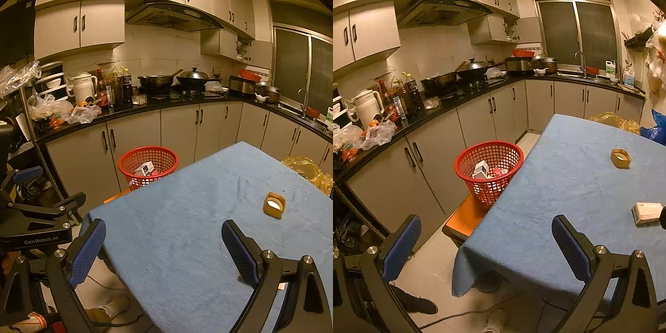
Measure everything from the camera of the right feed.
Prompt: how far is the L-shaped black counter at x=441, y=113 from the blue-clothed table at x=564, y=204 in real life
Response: 81.4 centimetres

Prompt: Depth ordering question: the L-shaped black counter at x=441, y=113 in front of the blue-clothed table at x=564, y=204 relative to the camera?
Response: no

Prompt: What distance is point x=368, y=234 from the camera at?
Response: 57.4 centimetres

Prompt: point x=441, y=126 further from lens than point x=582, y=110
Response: no

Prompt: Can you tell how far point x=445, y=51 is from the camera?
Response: 121.9 centimetres

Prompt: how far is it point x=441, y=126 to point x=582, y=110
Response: 149.3 centimetres

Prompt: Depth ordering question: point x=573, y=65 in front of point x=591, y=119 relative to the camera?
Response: no

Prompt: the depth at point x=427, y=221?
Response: 96.2 centimetres

